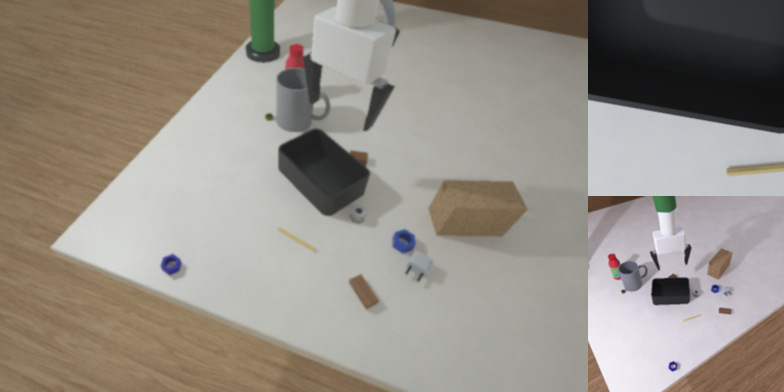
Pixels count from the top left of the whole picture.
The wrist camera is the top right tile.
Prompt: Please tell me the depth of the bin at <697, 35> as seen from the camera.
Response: 24.8 cm

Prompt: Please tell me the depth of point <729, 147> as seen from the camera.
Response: 29.4 cm

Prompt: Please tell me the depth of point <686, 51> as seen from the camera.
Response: 25.4 cm

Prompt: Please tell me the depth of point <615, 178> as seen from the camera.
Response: 32.2 cm

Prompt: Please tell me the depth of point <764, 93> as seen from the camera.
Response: 25.5 cm

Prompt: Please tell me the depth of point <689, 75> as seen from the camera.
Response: 26.0 cm

